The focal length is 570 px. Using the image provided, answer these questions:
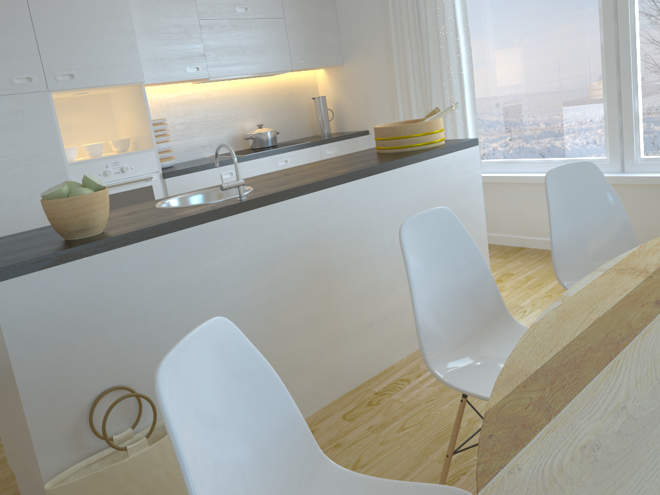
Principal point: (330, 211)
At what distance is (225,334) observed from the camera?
43.9 inches

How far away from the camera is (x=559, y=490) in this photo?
2.47 ft

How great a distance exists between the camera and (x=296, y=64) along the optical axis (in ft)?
15.7

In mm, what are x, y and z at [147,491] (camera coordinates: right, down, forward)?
(-559, 856, 1744)

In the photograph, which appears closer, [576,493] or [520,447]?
[576,493]

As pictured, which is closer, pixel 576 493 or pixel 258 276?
pixel 576 493

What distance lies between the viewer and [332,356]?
245cm

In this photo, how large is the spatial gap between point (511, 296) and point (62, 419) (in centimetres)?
247

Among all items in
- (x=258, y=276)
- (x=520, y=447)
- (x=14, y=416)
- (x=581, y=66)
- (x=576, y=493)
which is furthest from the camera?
(x=581, y=66)

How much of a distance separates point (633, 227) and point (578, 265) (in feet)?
5.83

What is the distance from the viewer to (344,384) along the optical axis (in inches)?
98.6

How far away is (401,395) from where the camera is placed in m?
2.43

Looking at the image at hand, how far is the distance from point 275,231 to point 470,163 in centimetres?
134

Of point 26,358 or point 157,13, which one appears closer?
point 26,358

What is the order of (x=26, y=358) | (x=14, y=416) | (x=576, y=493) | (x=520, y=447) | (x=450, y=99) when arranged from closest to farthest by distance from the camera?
(x=576, y=493) → (x=520, y=447) → (x=26, y=358) → (x=14, y=416) → (x=450, y=99)

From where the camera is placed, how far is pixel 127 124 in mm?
4001

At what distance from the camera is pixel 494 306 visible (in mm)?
1826

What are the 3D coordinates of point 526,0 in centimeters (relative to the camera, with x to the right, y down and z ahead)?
(133, -143, 387)

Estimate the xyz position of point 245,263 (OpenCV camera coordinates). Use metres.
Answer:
(-0.31, 0.19, 2.13)

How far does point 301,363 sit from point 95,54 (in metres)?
2.35

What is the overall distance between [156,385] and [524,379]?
65 centimetres

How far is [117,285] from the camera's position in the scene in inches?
71.0

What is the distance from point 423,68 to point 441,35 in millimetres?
299
